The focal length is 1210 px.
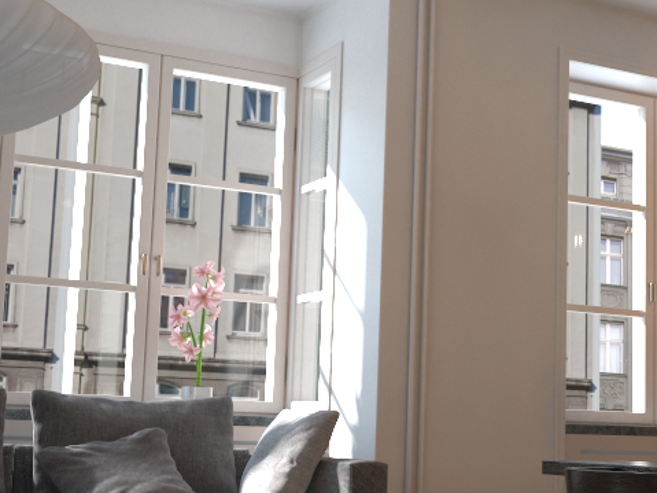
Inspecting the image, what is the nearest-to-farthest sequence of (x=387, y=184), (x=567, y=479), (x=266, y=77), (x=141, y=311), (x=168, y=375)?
(x=567, y=479), (x=387, y=184), (x=141, y=311), (x=266, y=77), (x=168, y=375)

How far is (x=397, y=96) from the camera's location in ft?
17.0

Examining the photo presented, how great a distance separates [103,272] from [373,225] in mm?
51325

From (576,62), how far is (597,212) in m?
49.4

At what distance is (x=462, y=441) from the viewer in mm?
5117

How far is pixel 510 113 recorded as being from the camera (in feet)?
17.8

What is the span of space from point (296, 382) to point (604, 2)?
13281 mm

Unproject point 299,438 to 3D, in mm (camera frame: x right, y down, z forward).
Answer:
(-104, 704, 4451)

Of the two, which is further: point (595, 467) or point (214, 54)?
point (214, 54)

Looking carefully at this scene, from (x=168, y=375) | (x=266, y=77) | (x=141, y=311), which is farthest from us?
(x=168, y=375)

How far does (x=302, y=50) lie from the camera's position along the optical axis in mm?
6058

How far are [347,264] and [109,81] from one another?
52910 mm

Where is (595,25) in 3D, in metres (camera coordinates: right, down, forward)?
(1.27, -1.05, 5.69)

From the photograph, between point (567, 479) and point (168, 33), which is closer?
point (567, 479)

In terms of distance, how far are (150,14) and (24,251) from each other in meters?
53.5

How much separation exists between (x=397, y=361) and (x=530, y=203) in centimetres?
99

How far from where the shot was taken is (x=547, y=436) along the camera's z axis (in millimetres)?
5304

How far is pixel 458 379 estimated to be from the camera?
16.9 ft

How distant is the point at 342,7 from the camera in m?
5.67

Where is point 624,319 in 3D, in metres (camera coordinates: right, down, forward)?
(14.54, 3.57, 58.62)

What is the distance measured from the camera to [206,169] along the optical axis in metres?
56.4

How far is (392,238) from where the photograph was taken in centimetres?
509

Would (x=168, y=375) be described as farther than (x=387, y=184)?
Yes
